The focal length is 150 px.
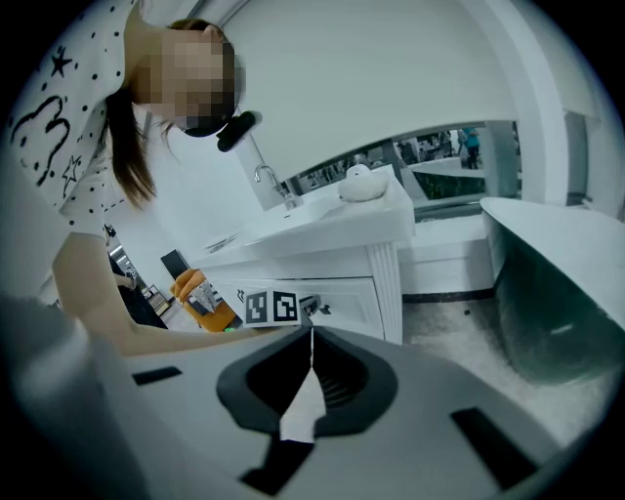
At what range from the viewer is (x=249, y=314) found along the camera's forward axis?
0.23 m

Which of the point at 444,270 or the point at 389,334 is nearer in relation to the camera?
the point at 389,334

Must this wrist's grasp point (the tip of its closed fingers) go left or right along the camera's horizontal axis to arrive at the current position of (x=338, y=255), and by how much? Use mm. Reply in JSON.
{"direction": "right", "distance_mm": 58}

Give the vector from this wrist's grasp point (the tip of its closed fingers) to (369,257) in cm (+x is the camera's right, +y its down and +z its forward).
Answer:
(11.0, -4.2, 14.8)

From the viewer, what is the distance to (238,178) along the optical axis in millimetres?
865

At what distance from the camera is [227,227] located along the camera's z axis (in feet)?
3.99

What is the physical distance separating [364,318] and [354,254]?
200 mm

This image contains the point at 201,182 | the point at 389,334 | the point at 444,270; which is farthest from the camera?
the point at 201,182

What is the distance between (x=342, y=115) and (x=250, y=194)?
0.72 metres

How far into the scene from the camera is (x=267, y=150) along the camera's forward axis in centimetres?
85.8

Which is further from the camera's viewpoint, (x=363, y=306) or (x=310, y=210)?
(x=310, y=210)

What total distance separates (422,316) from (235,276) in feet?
3.48

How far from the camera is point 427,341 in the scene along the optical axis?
0.63m

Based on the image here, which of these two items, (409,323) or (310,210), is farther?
(409,323)

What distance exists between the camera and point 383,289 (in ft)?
0.91

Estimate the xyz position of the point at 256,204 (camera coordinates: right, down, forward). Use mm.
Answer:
(-378, -313, 926)

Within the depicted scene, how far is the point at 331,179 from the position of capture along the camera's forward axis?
137.8 cm

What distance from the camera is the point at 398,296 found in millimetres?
269

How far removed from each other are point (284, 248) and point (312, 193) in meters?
0.53

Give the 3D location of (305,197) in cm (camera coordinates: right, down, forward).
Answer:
(-3.9, -28.1, 74.5)

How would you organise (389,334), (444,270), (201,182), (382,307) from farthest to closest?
(201,182) → (444,270) → (389,334) → (382,307)

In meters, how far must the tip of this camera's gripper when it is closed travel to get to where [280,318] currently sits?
0.14

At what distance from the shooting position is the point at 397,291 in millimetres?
264

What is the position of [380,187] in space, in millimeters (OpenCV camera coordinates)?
(164, -156, 321)

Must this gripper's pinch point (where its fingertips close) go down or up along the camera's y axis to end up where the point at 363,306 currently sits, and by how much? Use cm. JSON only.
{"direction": "down", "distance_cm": 7.8}

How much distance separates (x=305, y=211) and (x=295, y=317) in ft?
1.66

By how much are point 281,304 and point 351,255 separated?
0.15 metres
